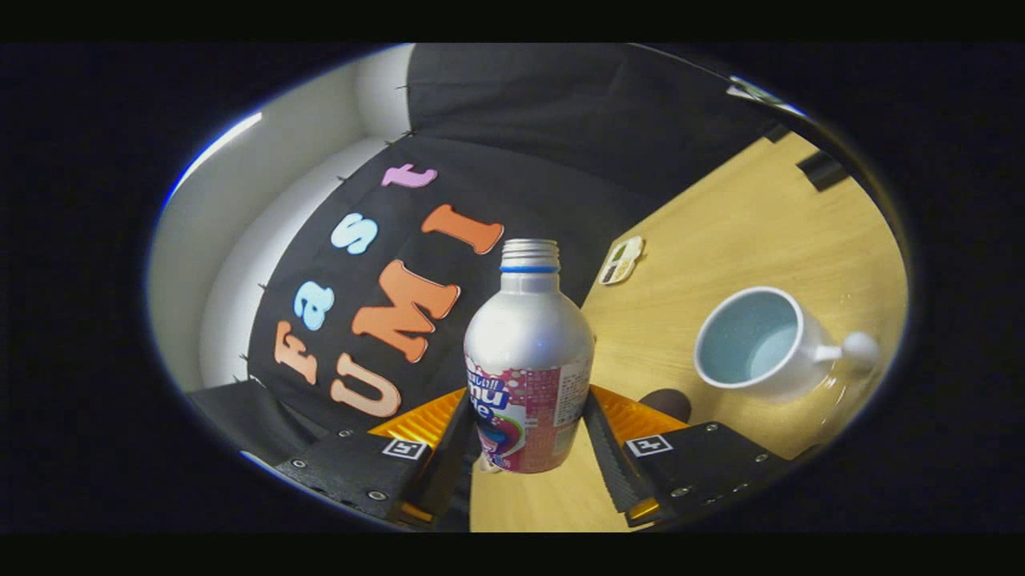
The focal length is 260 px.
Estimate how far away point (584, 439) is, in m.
0.333
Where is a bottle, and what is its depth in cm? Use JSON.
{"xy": [528, 361], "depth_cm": 10.0}
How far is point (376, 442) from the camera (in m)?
0.070
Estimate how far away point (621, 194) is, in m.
0.705
